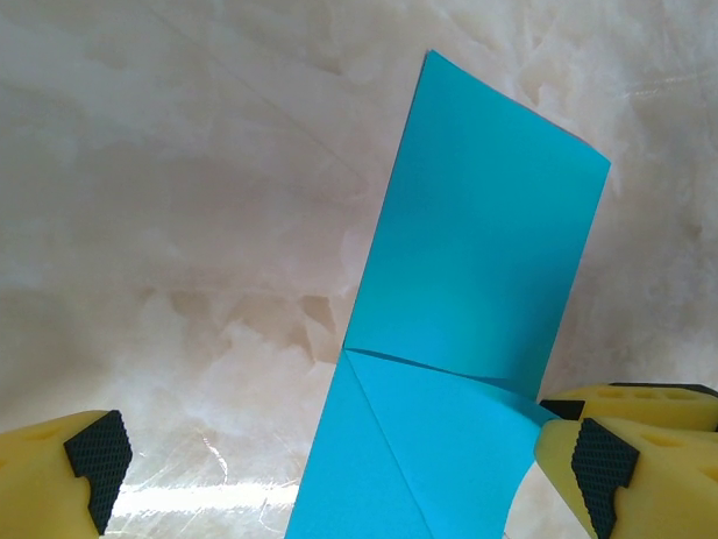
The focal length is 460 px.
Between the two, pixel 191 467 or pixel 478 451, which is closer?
pixel 191 467

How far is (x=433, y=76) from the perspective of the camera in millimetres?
149

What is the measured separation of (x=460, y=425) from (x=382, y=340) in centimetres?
5.4

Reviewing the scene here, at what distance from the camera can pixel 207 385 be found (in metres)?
0.12

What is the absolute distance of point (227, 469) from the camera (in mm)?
128

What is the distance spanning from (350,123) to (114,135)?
2.51 inches

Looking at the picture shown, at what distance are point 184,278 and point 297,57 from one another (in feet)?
0.22

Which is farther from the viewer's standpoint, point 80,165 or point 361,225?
point 361,225

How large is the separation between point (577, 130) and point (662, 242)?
93 mm

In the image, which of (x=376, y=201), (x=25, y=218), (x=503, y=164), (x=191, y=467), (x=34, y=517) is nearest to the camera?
(x=34, y=517)

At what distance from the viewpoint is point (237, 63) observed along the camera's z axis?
4.56 inches

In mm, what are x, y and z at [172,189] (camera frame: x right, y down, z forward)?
(-46, -20, 111)

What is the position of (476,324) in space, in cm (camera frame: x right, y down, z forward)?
(4.4, 2.1, 17.4)

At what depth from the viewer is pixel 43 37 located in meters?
0.09

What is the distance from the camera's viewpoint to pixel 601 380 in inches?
8.82

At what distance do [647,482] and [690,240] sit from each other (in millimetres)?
231

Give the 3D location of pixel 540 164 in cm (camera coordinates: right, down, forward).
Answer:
(7.1, -4.1, 18.1)

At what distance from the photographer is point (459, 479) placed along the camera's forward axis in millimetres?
179

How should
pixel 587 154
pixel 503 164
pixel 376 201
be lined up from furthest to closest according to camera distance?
pixel 587 154 → pixel 503 164 → pixel 376 201

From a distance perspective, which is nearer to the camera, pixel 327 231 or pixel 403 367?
pixel 327 231

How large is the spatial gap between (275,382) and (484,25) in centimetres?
13.7

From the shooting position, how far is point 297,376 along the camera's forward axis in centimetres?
13.6

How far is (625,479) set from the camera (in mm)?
80
